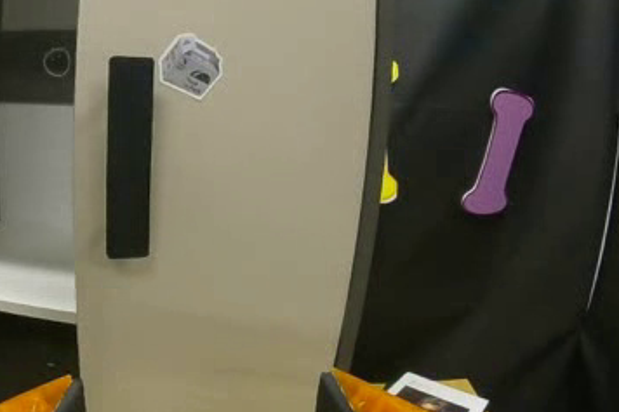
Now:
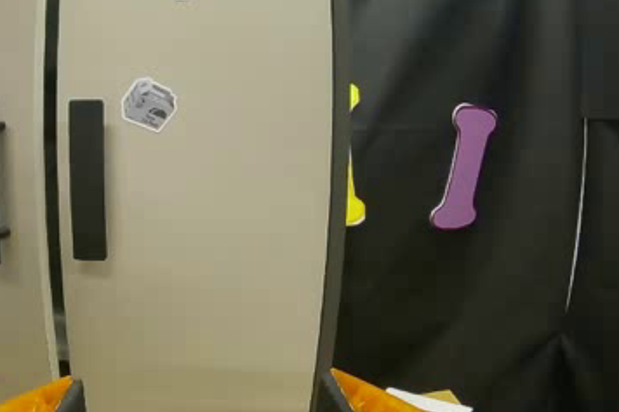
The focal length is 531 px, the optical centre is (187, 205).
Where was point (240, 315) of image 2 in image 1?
[266, 288]
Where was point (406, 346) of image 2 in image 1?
[429, 331]
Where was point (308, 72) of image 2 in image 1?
[350, 37]
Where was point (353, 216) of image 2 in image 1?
[387, 193]
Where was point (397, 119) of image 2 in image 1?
[435, 98]
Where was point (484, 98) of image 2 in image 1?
[522, 84]
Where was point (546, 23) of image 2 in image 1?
[589, 14]
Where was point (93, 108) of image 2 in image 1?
[140, 67]
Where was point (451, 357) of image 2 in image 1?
[472, 344]
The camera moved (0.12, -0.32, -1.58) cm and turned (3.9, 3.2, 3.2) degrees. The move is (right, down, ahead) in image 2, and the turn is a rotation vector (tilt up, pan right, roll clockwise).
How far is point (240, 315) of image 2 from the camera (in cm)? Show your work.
In image 1: (266, 288)
Lens distortion: too large to triangulate
Estimated depth ≈ 48.4 cm
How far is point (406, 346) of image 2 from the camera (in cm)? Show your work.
In image 1: (429, 331)
Lens distortion: too large to triangulate
Estimated depth ≈ 106.6 cm
